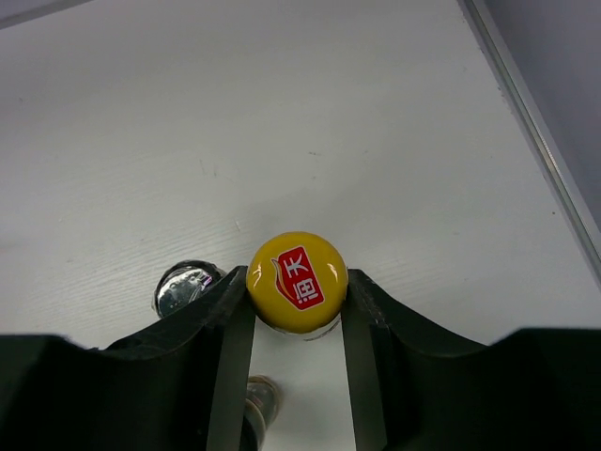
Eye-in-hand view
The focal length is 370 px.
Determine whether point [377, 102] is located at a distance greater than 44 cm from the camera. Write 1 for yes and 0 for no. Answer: 0
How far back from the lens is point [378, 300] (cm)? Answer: 10.3 cm.
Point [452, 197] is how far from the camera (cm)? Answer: 30.7 cm.
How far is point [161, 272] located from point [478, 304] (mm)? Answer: 259 mm.
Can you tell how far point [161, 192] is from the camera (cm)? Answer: 33.0 cm.
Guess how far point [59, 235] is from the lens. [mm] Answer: 328 mm.
